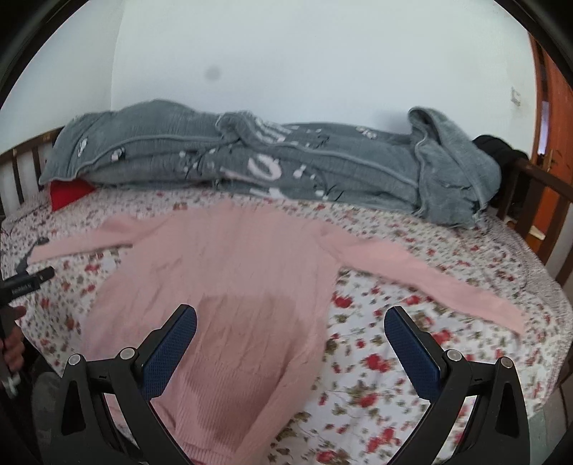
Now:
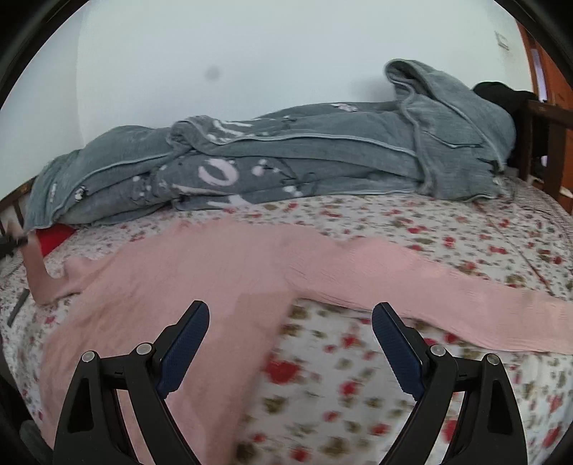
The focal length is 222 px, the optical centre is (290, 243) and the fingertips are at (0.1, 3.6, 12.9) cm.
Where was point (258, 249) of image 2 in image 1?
[305, 233]
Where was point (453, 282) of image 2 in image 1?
[430, 273]
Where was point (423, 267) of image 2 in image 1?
[412, 262]
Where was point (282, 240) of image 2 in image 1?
[321, 232]
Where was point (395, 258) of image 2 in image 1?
[395, 254]
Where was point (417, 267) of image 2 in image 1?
[408, 262]
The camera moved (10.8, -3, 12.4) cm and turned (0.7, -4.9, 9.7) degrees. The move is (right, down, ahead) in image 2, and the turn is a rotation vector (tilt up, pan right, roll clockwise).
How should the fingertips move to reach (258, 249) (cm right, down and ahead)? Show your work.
Same point in image 1: (305, 233)
Lens distortion: small
With the camera's turn undone = (305, 233) rotated by (-0.7, 4.9, -9.7) degrees = (322, 232)
Disparity in x = 322 − 258 = 64 px
Pixels from centre = 322 − 290 = 32 px
Depth = (focal length × move right − pixels from centre × move ahead) / disparity = (222 × 10.8 − 32 × 12.4) / 64 = (2397.6 − 396.8) / 64 = 2000.8 / 64 = 31.3 cm
Right of the camera = (x − centre x) × depth / focal length = (258 − 290) × 31.3 / 222 = -4.5 cm
Down from the camera = (y − centre y) × depth / focal length = (249 − 243) × 31.3 / 222 = 0.8 cm
From the fingertips = (right, down, depth) − fingertips = (-4.5, 0.8, 31.3) − (0.1, 3.6, 12.9) = (-4.6, -2.8, 18.4) cm
Between the fingers? no
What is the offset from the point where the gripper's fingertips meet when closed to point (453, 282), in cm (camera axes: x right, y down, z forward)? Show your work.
Same point in image 1: (430, 273)
Lens distortion: too large to triangulate
Depth by eye ≈ 19.1 cm
Right of the camera ≈ 17.7 cm
Down from the camera ≈ 4.2 cm
From the fingertips = (right, down, depth) − fingertips = (17.7, 4.2, 19.1) − (0.1, 3.6, 12.9) = (17.6, 0.6, 6.2) cm
Between the fingers? no
